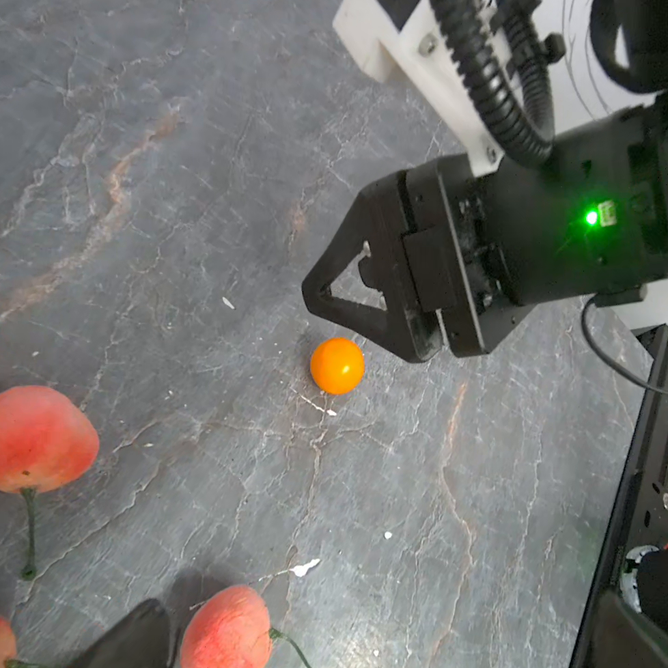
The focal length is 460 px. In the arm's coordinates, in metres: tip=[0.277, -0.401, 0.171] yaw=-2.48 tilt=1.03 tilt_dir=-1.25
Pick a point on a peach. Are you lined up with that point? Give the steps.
Peach: at (31, 438)
Going straight down, the gripper lands at: (233, 616)
Gap right in the image ≈ -0.086 m
Gap up in the image ≈ 0.058 m
Image right, in the arm's axes = (cos(yaw), sin(yaw)) = (cos(-2.48), sin(-2.48)) = (-0.789, -0.614)
Image up, in the arm's axes = (-sin(yaw), cos(yaw)) = (0.614, -0.789)
Move = gap right × image right + gap up × image up = -0.086 × (-0.789, -0.614) + 0.058 × (0.614, -0.789) = (0.103, 0.007) m
Target = tip + move = (0.277, -0.401) + (0.103, 0.007) = (0.380, -0.394) m
Distance to move = √(0.103² + 0.007²) = 0.103 m
Lined up (within 0.02 m)? 0.103 ≥ 0.02, so no
